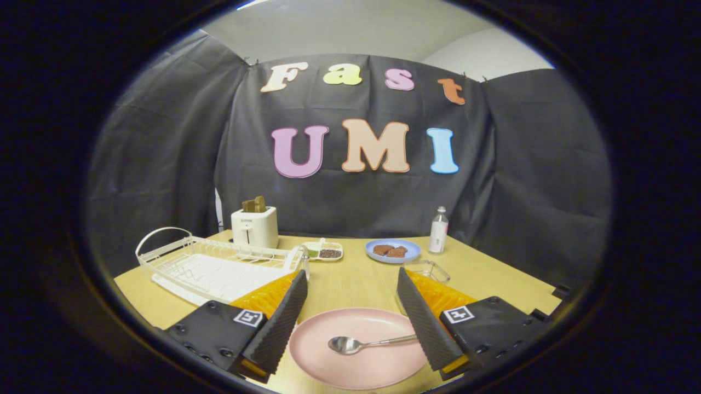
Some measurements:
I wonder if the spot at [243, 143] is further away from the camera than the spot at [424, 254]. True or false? True
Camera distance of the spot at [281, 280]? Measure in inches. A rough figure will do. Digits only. 5
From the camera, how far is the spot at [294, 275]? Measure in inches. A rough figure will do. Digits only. 5
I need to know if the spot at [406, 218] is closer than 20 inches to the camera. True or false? False
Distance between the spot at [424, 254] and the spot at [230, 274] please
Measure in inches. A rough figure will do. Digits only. 26
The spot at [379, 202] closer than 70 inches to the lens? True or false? True
